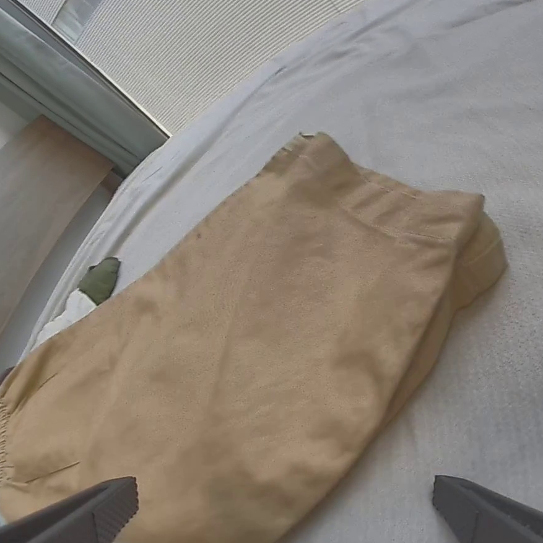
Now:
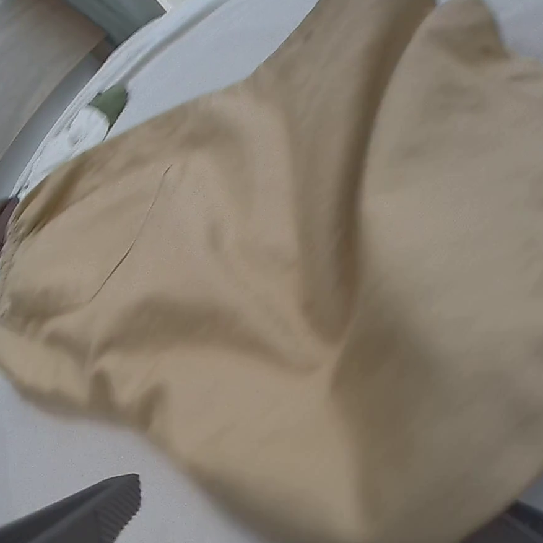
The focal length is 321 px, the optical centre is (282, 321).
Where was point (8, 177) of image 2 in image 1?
[26, 323]
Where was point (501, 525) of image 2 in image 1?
on the gripper
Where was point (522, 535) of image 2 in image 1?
on the gripper
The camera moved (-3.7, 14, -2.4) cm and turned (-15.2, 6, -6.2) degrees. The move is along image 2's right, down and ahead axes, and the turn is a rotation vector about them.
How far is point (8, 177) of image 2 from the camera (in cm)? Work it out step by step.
Same point in image 1: (26, 323)
Lens distortion: too large to triangulate
Depth by eye ≈ 75.5 cm
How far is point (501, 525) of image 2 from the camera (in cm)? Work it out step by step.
Same point in image 1: it moves with the camera, so can't triangulate
Depth by eye ≈ 5.9 cm
